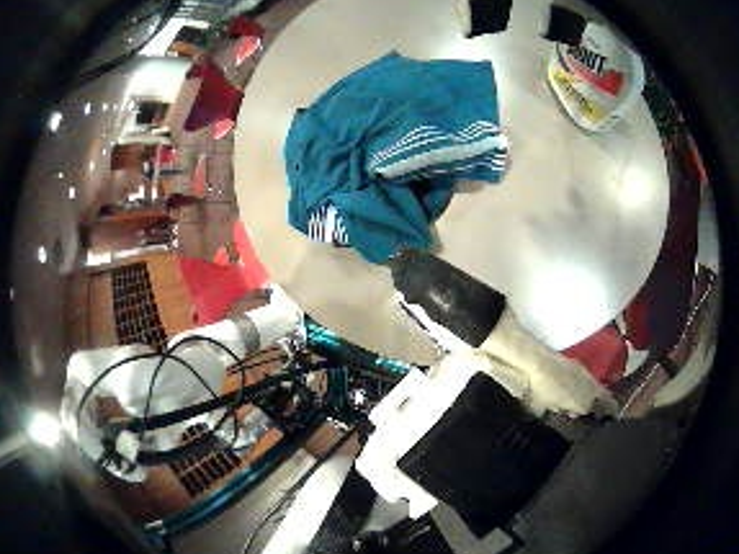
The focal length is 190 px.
(1) In this photo, does the teal cloth @ (x=395, y=135) lie less than 10 cm from the point the shot was taken from?
Solution: no
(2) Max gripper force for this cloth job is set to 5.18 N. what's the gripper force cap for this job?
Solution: 5.18 N
(3) As seen in the photo, which lies farther from the camera: pixel (x=390, y=179) or pixel (x=320, y=204)? Tell me briefly.
Solution: Probably pixel (x=320, y=204).
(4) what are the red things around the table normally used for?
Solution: They look like chairs, which are for sitting on.
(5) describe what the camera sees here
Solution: A fisheye view of a round pale table with a crumpled striped-trim garment and a labelled tub on it, with robot hardware in front and red chairs around.
